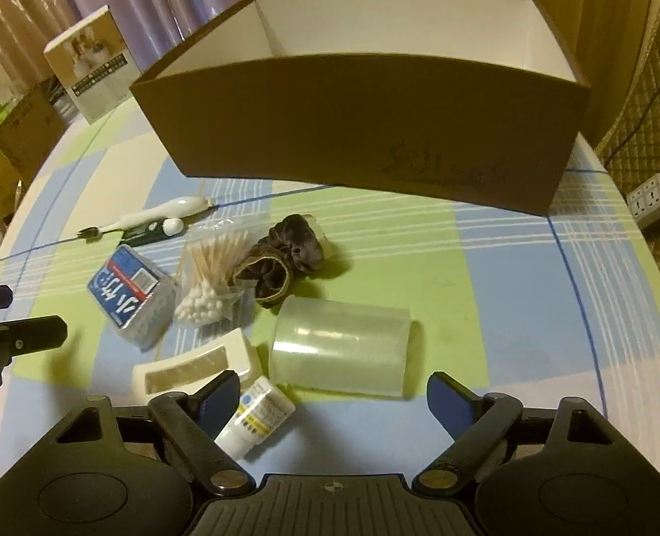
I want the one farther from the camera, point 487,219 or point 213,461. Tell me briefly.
Point 487,219 sits farther back.
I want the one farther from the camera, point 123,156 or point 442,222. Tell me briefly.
Point 123,156 sits farther back.
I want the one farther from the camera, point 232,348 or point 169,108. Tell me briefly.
Point 169,108 sits farther back.
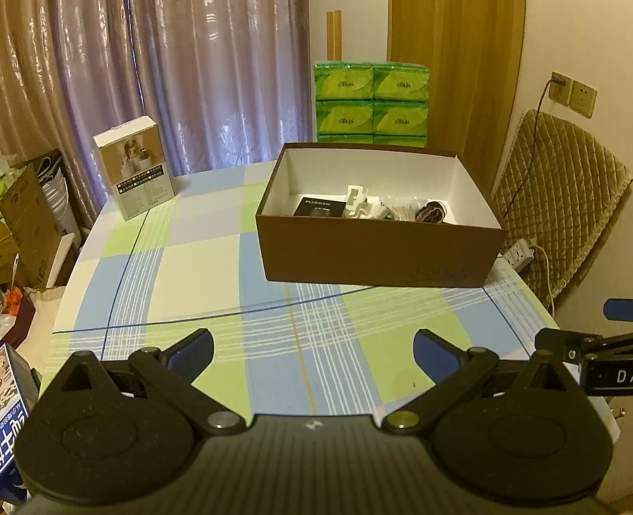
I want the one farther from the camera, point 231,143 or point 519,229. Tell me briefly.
Point 231,143 sits farther back.
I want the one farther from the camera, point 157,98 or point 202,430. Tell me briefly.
Point 157,98 sits farther back.
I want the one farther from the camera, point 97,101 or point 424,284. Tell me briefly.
Point 97,101 sits farther back.
